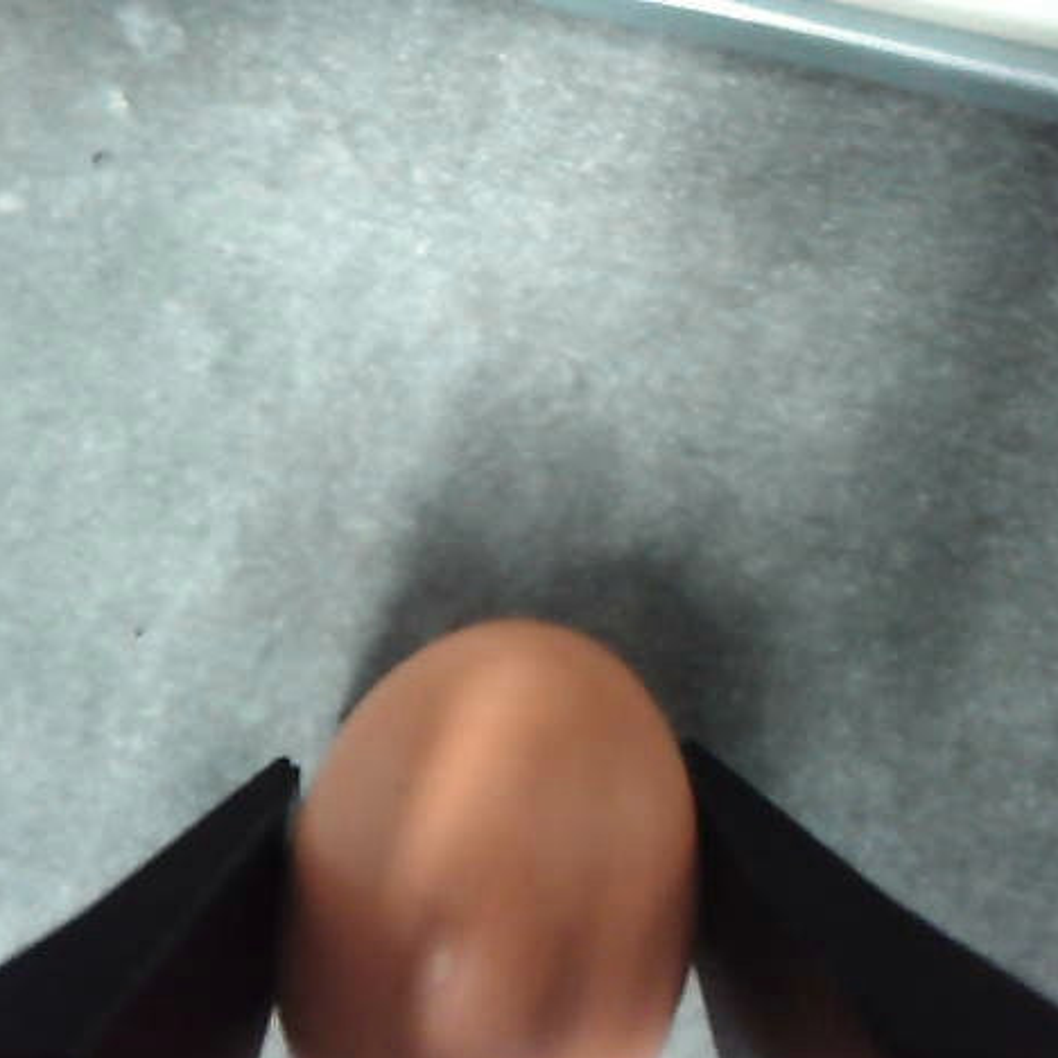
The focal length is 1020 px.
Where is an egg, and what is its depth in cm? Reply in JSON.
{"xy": [491, 898], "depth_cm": 8.6}
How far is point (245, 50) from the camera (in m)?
0.138
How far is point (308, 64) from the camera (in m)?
0.137
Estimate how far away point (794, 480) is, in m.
0.125
